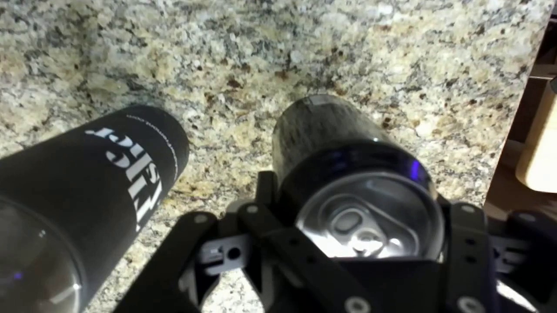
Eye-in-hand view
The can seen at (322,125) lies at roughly 154 mm from the camera.
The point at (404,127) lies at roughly 269 mm from the camera.
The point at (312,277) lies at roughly 80 mm from the camera.
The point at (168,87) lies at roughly 252 mm from the camera.
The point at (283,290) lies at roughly 93 mm from the camera.
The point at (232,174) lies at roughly 278 mm from the camera.
